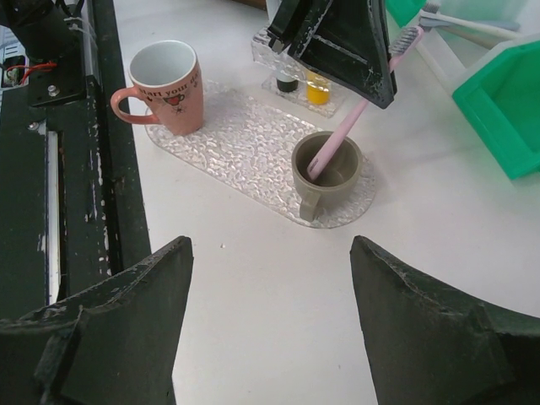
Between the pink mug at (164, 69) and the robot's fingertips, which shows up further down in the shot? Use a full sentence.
The robot's fingertips are further down in the shot.

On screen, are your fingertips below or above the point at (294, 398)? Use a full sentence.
The fingertips appear above the point at (294, 398) in the image.

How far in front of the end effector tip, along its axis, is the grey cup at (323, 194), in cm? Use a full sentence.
To be level with the grey cup at (323, 194), the gripper must still advance 13.2 cm.

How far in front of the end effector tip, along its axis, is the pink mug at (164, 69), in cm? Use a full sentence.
To be level with the pink mug at (164, 69), the gripper must still advance 27.1 cm.

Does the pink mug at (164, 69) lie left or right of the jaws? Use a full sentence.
Horizontally, the pink mug at (164, 69) is offset from the gripper to the left.

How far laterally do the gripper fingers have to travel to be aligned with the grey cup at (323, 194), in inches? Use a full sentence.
The arm's lateral step to align the jaws with the grey cup at (323, 194) is 1.8 in right.

